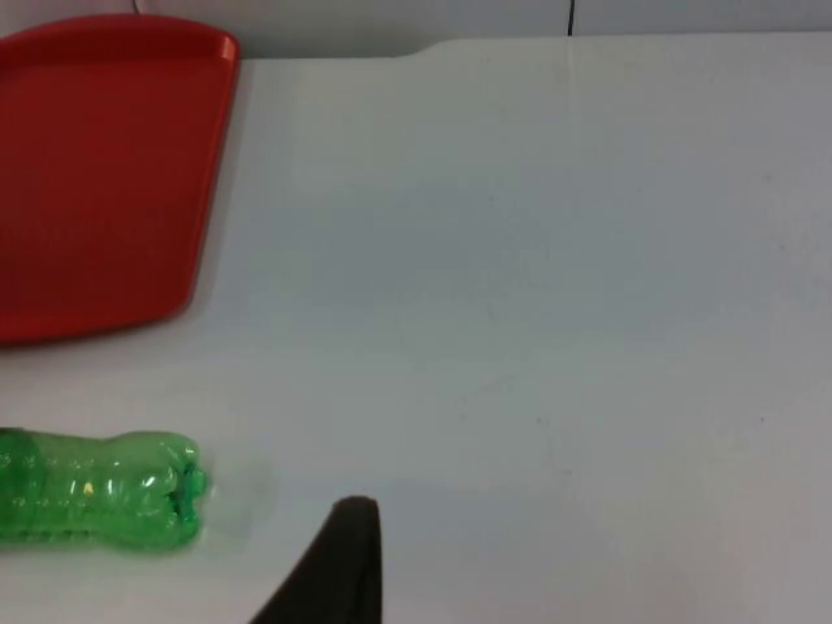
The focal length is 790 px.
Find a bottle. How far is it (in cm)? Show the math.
Location: (125, 490)
Edge pixels: (101, 541), (103, 439)
Size in pixels = √((103 - 101)² + (541 - 439)²) = 102 px
Real size ≈ 5.2 cm
Depth = focal length · real size / size in pixels = 790 · 5.2 / 102 = 40.3 cm
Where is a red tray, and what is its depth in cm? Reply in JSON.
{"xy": [117, 100], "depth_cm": 68.9}
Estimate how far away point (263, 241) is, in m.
0.569
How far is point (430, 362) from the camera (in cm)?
49.1
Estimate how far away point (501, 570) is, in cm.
40.2
